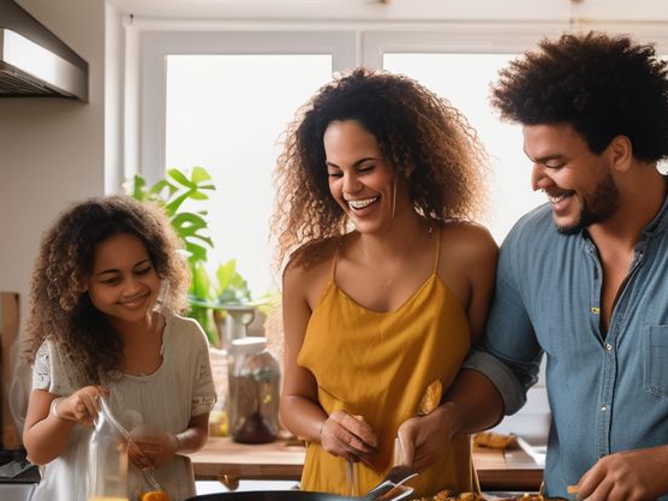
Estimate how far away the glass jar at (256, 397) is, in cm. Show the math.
Endpoints: (252, 336), (253, 445)
Actual span ~ 35.1 cm
Span in pixels = sqrt((253 - 252)**2 + (445 - 336)**2) = 109 px
Focal length ~ 1160 px
Distance = focal length * actual span / span in pixels = 1160 * 35.1 / 109 = 373.5 cm
